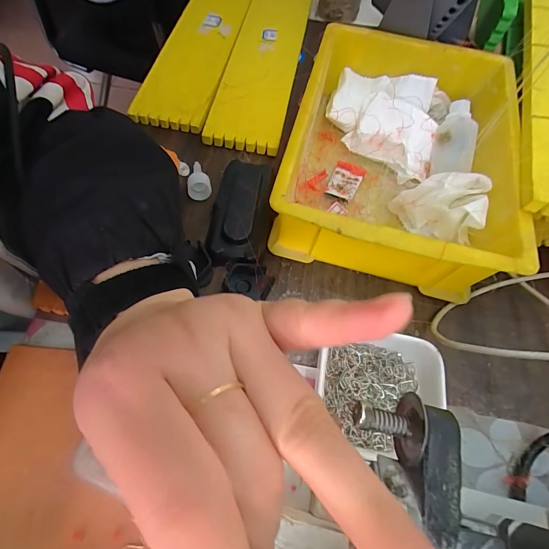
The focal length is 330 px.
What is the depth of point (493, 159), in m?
0.267
